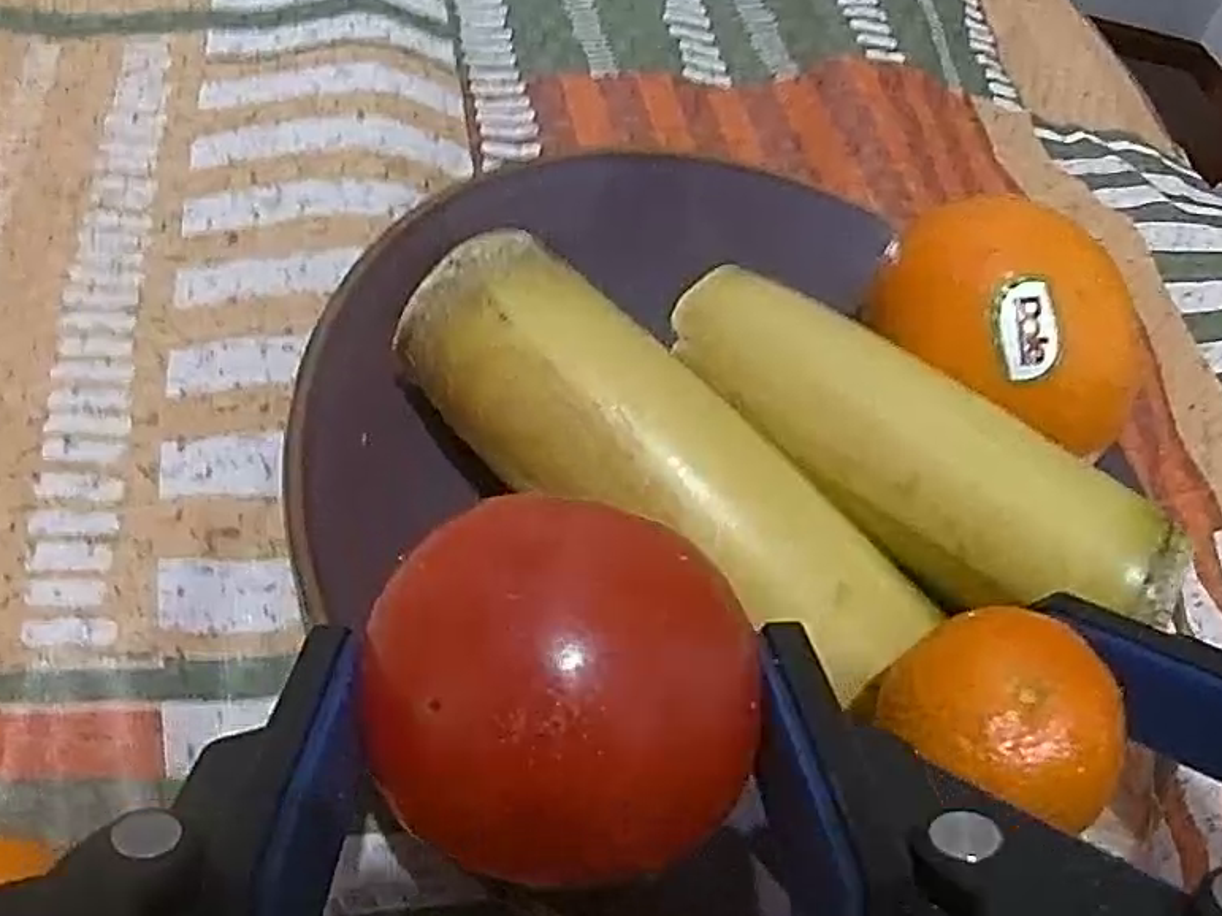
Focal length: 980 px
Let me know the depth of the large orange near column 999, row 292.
17.8 centimetres
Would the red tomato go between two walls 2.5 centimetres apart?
no
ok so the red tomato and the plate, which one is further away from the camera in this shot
the plate
